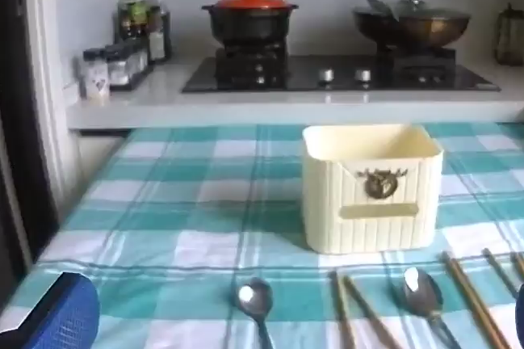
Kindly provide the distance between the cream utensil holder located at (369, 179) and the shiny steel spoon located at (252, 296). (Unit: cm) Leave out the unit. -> 18.7
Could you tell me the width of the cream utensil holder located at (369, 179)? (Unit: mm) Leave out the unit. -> 163
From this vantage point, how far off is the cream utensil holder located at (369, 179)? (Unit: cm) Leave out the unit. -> 56.8
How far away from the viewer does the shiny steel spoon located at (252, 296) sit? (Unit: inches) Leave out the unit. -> 19.6
